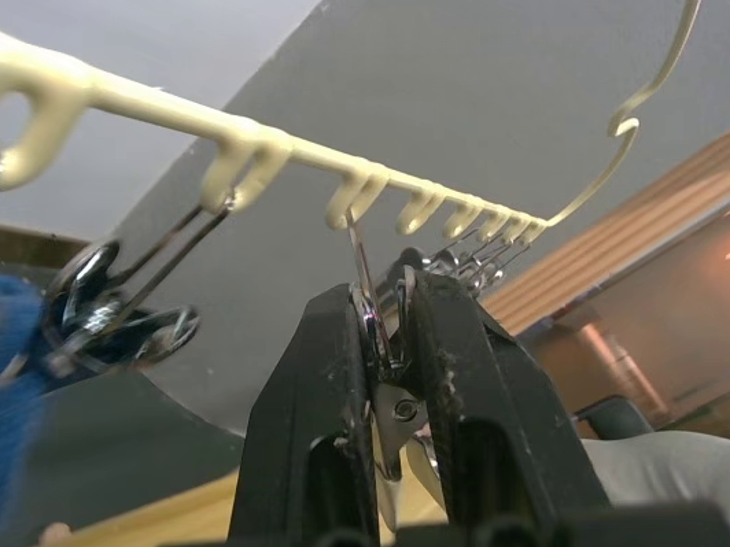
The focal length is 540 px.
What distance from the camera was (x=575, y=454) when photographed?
6.3 centimetres

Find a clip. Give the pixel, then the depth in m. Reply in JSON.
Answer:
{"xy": [372, 299], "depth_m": 0.100}

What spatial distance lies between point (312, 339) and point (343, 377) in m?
0.011

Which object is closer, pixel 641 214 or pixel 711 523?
pixel 711 523

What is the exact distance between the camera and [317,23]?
34.57 inches

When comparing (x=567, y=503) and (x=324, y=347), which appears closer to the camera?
(x=567, y=503)

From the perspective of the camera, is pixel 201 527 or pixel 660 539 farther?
pixel 201 527

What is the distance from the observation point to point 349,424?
2.60 inches

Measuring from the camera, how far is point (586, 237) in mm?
467

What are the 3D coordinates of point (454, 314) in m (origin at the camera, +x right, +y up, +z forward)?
(0.013, -0.006, 0.082)

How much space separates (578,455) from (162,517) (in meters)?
0.317

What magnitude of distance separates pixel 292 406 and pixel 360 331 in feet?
0.081

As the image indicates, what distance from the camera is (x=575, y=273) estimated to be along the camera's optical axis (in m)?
0.480

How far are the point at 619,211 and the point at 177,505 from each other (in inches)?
15.69

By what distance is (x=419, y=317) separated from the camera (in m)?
0.086

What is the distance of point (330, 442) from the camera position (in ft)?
0.212

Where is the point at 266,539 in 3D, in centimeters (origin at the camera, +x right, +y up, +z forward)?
(-1.0, -2.7, 5.5)

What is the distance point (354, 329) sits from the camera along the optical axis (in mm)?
86
